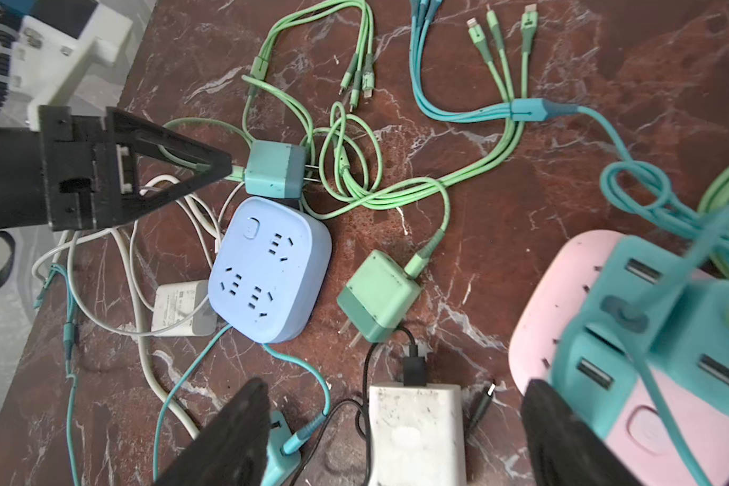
proximity winner the teal plug at (276, 169) vs the white adapter at (415, 438): white adapter
the teal plug at (276, 169) width (centimeters): 5
estimated depth of the blue socket at (269, 272) (centimeters): 28
